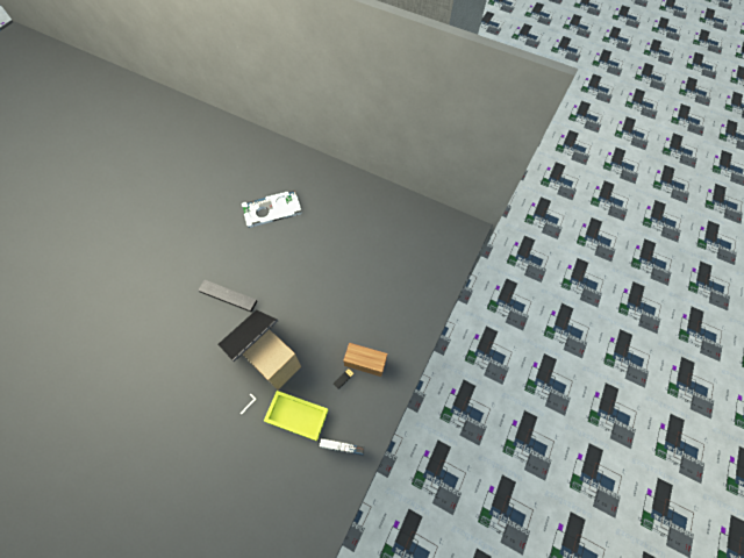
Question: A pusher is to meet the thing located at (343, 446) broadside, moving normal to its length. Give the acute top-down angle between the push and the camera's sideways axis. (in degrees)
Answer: 83

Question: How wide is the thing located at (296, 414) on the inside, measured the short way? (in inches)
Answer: 2.0

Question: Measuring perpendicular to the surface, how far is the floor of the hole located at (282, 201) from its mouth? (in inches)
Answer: 0.3

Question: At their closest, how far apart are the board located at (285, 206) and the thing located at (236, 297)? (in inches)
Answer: 6.8

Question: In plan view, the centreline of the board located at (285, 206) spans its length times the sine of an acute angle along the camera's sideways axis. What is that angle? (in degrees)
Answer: 69

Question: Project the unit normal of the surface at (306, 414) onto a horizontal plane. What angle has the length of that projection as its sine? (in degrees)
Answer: 1

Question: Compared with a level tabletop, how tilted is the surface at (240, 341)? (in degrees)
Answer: 51

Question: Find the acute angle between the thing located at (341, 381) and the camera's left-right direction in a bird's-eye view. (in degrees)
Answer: 46

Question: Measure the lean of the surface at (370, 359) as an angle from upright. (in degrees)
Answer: 90

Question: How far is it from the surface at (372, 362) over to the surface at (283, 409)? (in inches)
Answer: 8.3

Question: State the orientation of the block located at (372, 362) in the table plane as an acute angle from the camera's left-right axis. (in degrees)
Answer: 16

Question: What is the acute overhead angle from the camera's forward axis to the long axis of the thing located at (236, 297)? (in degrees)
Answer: 71

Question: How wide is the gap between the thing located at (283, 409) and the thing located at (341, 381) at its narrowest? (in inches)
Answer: 1.9

